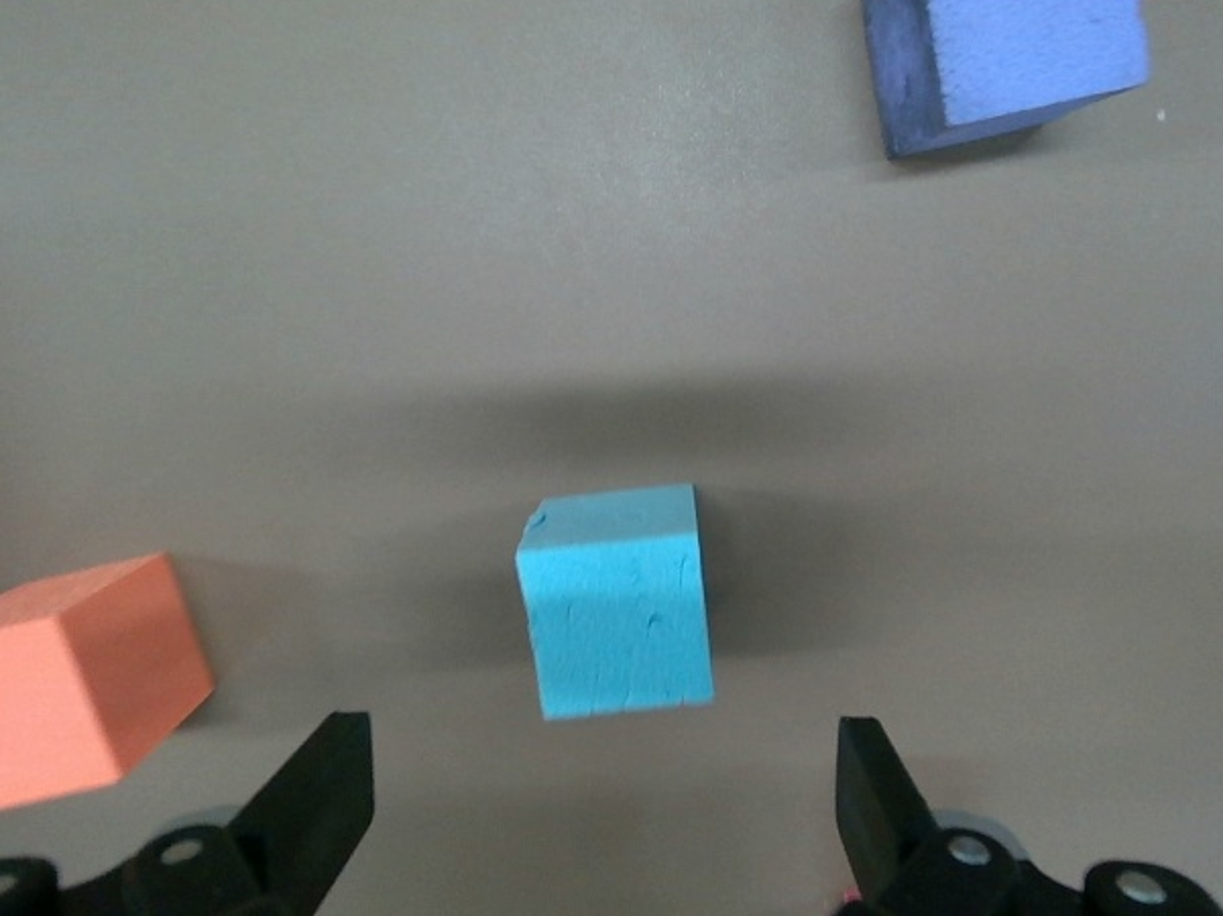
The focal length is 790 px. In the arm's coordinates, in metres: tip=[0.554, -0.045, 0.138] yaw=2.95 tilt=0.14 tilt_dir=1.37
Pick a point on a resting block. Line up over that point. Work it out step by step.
Resting block: pixel (607, 560)
Going straight down, the gripper lands at: (625, 569)
Offset right in the image ≈ -0.006 m
Offset up in the image ≈ 0.003 m
Image right, in the arm's axes = (cos(yaw), sin(yaw)) = (cos(2.95), sin(2.95)) = (-0.982, 0.190)
Image up, in the arm's axes = (-sin(yaw), cos(yaw)) = (-0.190, -0.982)
Move = offset right · image right + offset up · image up = -0.006 · (-0.982, 0.190) + 0.003 · (-0.190, -0.982) = (0.005, -0.004) m
Goal = tip + move = (0.554, -0.045) + (0.005, -0.004) = (0.559, -0.049) m
Distance to move = √(0.005² + (-0.004)²) = 0.006 m
Lined up to begin with (within 0.02 m)? 0.006 < 0.02, so yes
